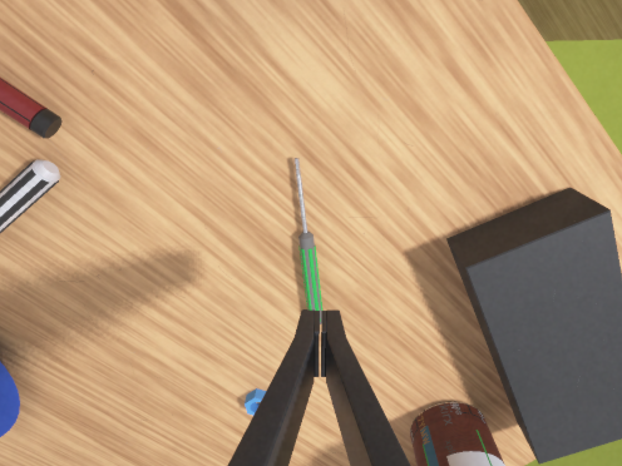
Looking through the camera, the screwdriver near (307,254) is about 270mm away.
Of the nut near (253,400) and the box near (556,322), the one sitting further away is the nut.
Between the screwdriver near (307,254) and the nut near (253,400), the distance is 139mm.
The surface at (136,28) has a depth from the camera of 227mm.
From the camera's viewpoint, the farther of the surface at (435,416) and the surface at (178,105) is the surface at (435,416).
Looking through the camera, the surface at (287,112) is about 243mm away.
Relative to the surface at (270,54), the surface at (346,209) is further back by 37mm.
